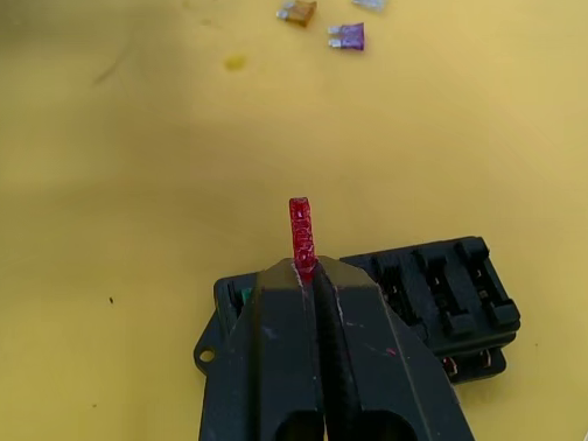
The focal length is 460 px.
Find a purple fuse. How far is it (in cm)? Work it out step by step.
Location: (347, 36)
Opposite edges: (331, 36), (363, 36)
Size in the image = 363 - 331 = 32 px
Real size ≈ 1.6 cm
Depth = focal length · real size / size in the image = 460 · 1.6 / 32 = 23.0 cm
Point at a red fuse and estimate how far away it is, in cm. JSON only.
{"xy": [305, 259], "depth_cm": 9.3}
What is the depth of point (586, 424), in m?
0.15
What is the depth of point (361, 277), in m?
0.08
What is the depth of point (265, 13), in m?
0.25
